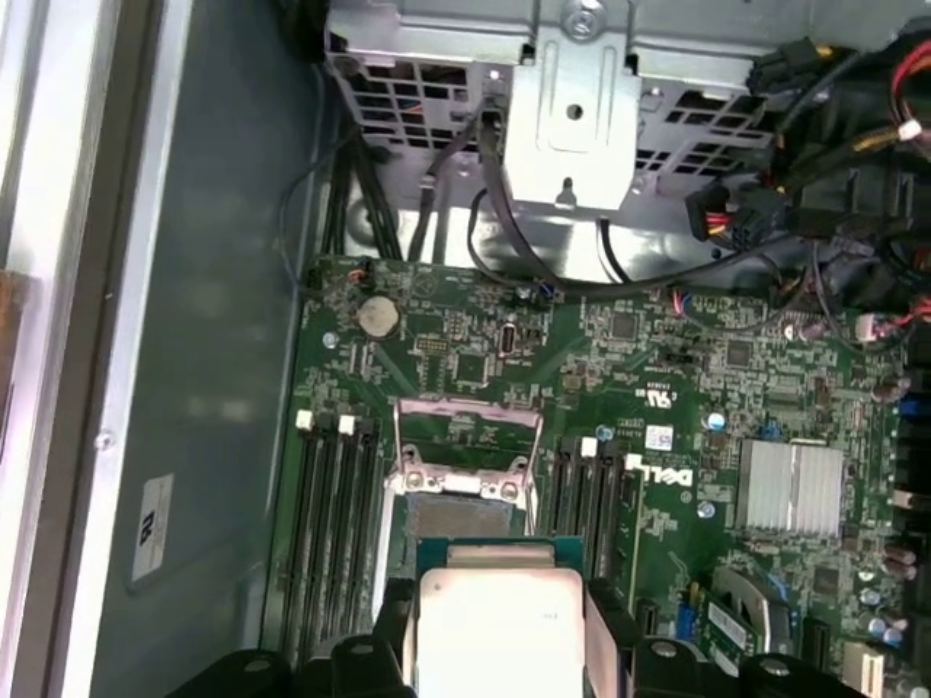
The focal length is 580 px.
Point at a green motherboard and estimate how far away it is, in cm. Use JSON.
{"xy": [637, 425], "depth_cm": 28.5}
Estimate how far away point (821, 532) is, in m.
0.269
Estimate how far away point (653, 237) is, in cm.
30.4
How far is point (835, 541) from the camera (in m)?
0.279
